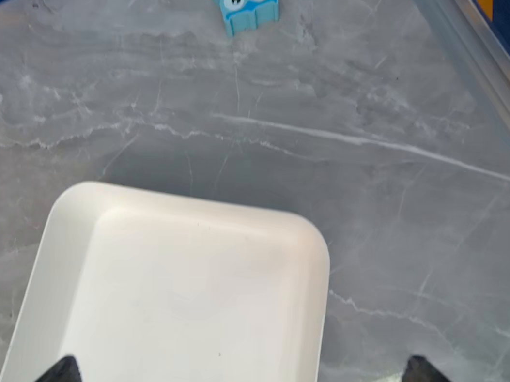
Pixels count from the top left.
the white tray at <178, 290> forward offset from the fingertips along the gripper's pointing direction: 11.9cm
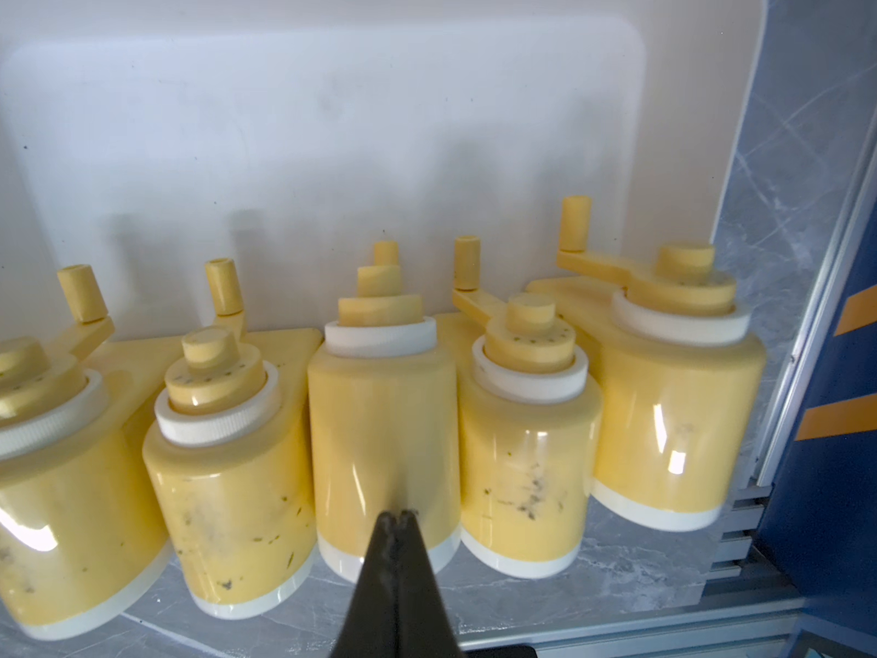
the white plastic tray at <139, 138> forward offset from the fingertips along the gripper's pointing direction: 9.6cm
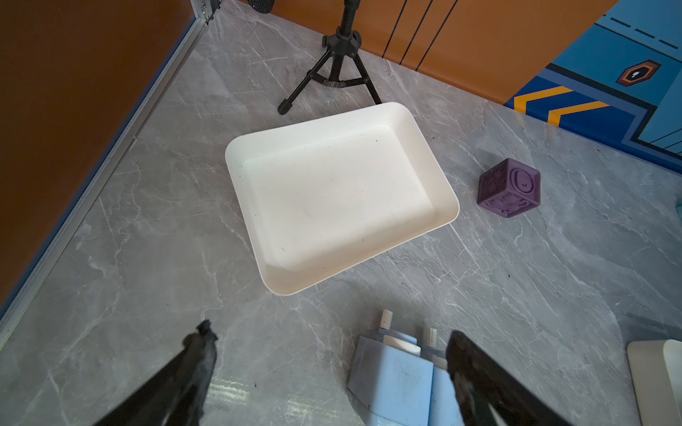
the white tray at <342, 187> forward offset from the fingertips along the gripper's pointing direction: 25.7cm
